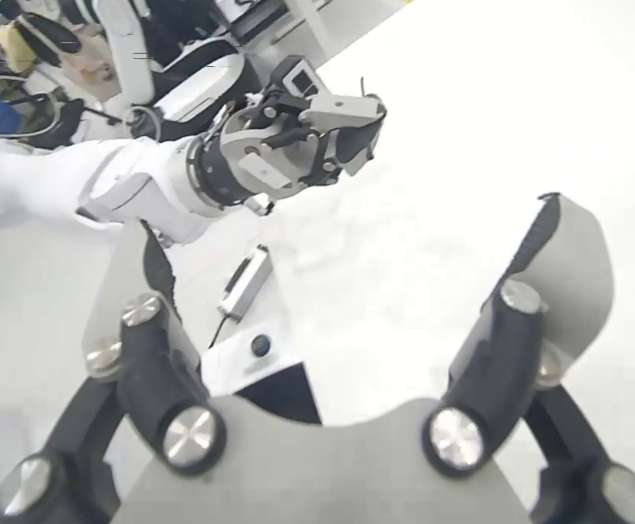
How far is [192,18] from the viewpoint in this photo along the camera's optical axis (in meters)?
2.07

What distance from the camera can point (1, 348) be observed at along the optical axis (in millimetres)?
2150

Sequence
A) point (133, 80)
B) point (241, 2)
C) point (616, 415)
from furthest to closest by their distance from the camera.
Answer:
point (241, 2) > point (133, 80) > point (616, 415)

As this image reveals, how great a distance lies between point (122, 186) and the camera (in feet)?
1.02

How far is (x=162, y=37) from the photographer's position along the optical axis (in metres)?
1.99

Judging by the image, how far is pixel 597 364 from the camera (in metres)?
0.25

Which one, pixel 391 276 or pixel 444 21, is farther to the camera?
pixel 444 21

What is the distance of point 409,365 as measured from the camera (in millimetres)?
316

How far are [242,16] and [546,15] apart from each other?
239.5cm

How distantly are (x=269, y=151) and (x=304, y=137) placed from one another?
3.1cm

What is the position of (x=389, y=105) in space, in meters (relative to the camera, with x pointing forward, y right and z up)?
(0.440, 0.102, 0.218)

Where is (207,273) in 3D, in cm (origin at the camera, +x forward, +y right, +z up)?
(155.8, -46.5, -2.8)

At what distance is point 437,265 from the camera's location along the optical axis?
33.4cm

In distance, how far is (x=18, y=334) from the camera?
6.962ft

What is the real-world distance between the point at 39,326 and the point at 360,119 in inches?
96.76

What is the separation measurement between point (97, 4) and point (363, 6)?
1.29m

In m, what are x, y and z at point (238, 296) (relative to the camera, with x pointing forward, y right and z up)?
(1.217, -0.256, -0.098)

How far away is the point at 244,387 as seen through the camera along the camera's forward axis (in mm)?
761

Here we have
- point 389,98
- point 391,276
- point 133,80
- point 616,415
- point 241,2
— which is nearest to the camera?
point 616,415

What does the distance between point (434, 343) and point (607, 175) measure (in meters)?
0.21

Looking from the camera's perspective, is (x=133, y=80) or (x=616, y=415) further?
(x=133, y=80)

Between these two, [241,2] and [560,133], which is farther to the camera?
[241,2]

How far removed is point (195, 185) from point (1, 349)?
2.56m
